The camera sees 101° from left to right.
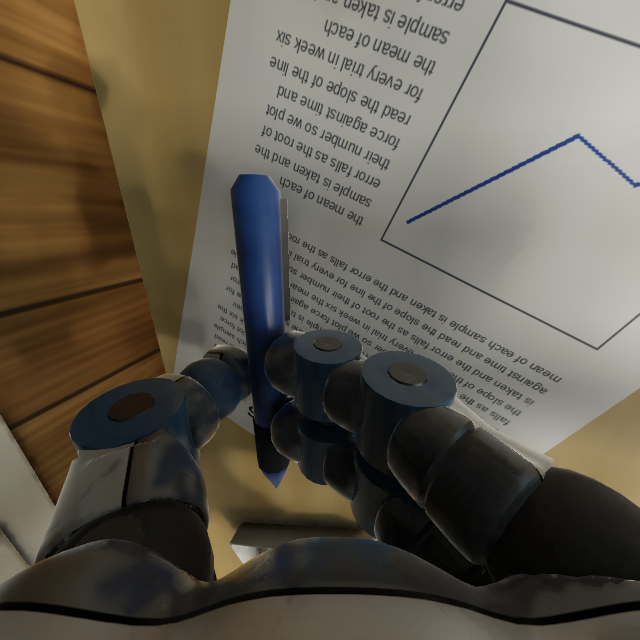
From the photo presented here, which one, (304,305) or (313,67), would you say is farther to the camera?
(304,305)

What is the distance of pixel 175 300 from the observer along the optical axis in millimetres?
178

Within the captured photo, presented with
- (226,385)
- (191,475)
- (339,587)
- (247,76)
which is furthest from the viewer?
(247,76)

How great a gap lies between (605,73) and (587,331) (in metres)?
0.085

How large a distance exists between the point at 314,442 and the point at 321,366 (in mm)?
30

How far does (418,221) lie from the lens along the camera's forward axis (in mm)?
110

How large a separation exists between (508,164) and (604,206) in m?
0.034

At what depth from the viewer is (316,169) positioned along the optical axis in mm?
116

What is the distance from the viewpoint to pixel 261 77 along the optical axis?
0.362 feet

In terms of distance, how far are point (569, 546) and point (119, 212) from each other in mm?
340

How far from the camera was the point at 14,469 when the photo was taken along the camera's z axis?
0.201 metres

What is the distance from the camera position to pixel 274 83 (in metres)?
0.109

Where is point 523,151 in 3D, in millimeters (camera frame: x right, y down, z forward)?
(70, -58, 90)

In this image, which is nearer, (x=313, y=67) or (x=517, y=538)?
(x=517, y=538)

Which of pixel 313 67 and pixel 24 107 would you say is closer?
pixel 313 67

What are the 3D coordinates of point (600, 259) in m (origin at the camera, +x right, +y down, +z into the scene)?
(0.101, -0.022, 0.094)

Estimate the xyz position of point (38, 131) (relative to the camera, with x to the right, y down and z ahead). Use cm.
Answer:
(-20.6, -13.8, 19.2)

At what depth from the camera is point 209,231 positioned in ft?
0.484

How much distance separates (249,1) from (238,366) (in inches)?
5.59

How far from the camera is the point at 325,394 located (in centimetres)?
7.1

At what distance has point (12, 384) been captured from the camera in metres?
0.201

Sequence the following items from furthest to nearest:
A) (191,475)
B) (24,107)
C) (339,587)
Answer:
(24,107), (191,475), (339,587)

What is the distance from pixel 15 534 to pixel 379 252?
1.143ft
